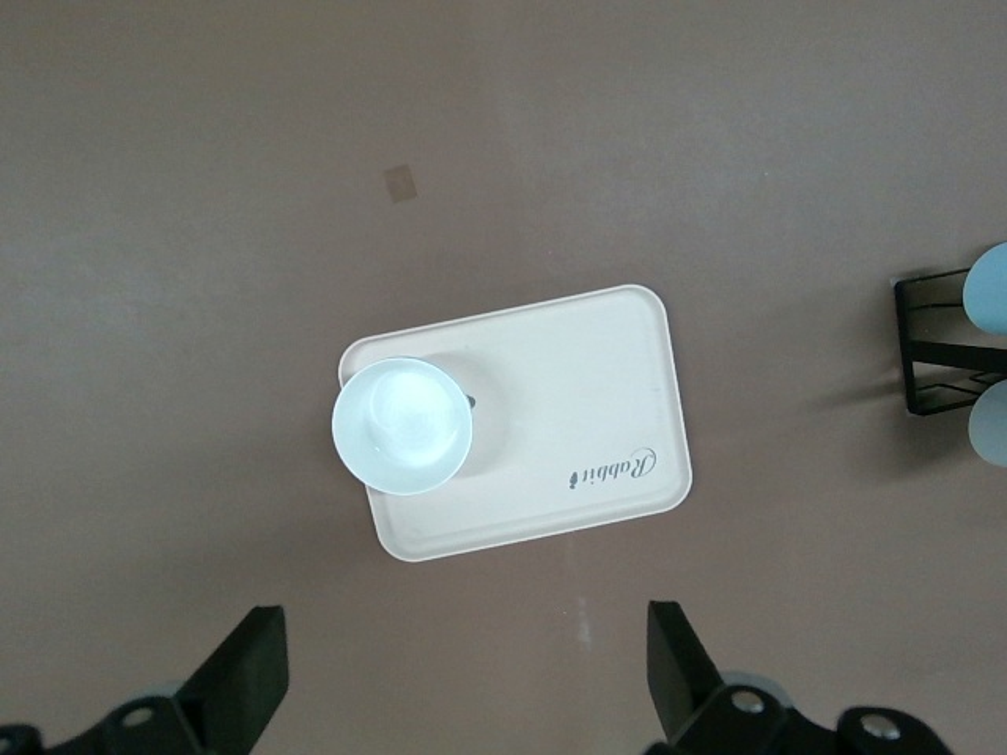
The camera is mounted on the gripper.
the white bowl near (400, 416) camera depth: 0.557m
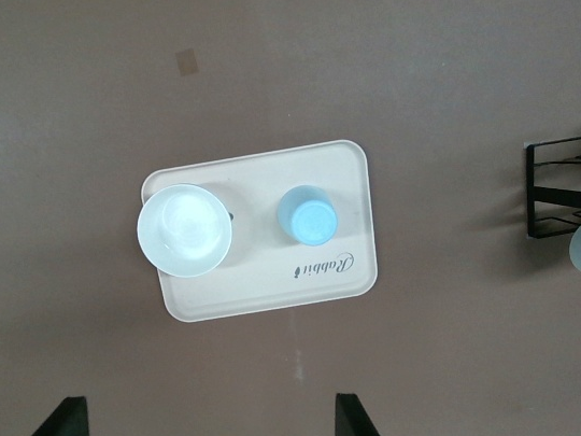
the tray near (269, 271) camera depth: 0.594m
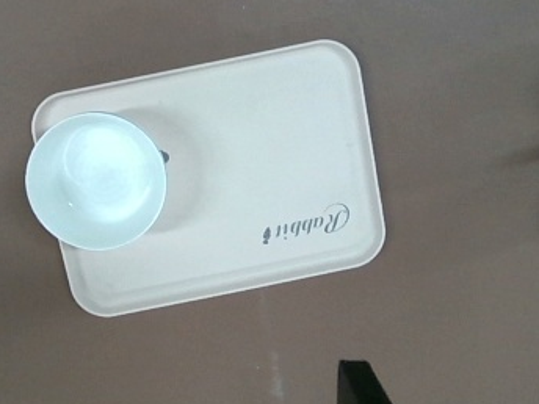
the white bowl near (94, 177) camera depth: 0.556m
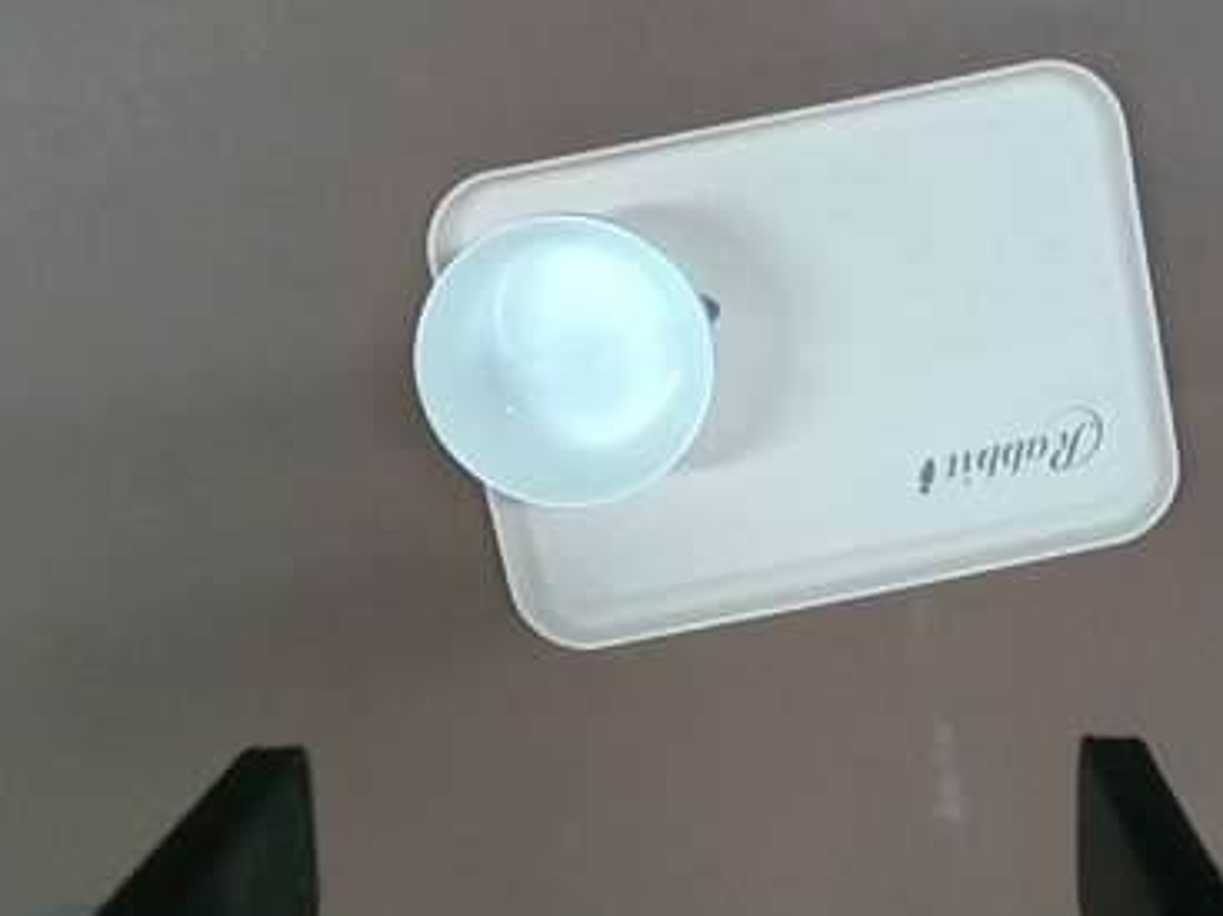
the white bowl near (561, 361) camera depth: 0.557m
